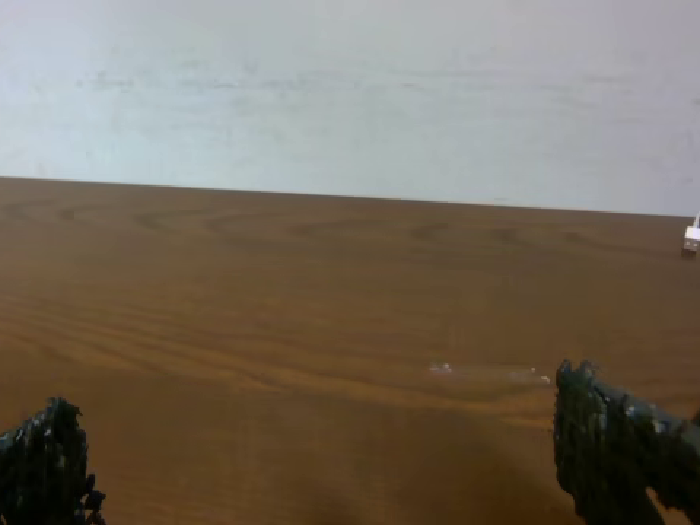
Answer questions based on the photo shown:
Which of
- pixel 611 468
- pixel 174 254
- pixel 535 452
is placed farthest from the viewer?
pixel 174 254

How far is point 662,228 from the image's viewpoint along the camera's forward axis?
1.870 ft

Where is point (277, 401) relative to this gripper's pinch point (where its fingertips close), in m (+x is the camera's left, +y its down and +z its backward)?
(0.041, 0.062, -0.231)

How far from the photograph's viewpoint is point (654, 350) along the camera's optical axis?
387mm

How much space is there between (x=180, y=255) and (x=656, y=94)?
1.757 feet

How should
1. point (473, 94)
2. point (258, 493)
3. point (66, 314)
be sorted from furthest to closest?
point (473, 94) > point (66, 314) > point (258, 493)

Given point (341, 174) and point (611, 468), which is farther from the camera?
point (341, 174)

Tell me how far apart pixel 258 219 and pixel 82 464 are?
1.628ft

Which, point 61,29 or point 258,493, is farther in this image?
point 61,29

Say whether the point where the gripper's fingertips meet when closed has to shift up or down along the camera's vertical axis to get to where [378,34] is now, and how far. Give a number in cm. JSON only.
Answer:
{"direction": "up", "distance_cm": 28.9}

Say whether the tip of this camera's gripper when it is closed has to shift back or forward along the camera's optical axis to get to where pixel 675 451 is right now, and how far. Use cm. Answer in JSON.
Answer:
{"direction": "back", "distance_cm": 2.6}

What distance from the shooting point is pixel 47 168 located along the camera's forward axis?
2.182 feet

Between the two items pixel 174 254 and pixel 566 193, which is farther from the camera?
pixel 566 193

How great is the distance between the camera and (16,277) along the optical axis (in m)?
0.45

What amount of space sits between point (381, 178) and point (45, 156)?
1.617 feet

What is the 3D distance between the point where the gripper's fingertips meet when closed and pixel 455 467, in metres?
0.23

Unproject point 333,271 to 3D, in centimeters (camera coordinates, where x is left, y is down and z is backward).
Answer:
(1.8, 0.9, -47.3)

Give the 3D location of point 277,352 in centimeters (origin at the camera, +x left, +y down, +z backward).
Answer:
(5.7, 7.0, -36.8)

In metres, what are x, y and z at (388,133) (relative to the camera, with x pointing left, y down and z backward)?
(-0.046, -0.158, -0.586)

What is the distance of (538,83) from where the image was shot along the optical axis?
540mm

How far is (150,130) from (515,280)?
1.619ft

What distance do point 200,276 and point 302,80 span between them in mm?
271

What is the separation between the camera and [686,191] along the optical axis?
580 millimetres

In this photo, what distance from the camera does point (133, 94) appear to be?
0.59 meters

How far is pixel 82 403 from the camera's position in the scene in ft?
1.03

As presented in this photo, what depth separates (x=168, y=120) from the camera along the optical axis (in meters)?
0.61

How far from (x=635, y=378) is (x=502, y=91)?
1.101ft
